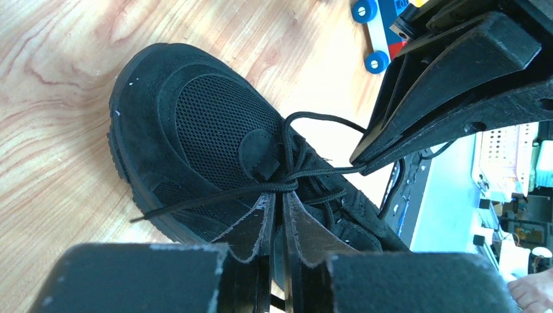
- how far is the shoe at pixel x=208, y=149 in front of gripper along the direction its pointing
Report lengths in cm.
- About 1.4 cm.
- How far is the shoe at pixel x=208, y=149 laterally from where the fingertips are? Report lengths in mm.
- 36 mm to the left.
